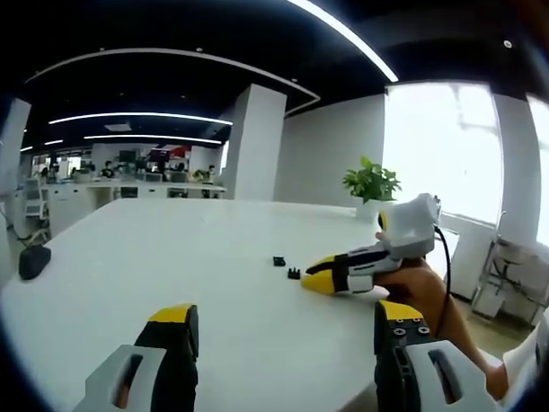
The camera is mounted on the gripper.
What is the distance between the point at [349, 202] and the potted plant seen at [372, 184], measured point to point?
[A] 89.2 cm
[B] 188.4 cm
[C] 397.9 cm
B
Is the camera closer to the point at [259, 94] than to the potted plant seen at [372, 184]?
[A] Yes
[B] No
B
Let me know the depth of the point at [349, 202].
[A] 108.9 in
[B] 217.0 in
A
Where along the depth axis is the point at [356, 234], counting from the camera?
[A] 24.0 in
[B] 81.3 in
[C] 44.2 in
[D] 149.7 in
A
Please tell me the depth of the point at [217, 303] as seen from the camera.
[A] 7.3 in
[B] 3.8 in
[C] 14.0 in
A
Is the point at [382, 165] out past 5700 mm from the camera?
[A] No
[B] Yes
A
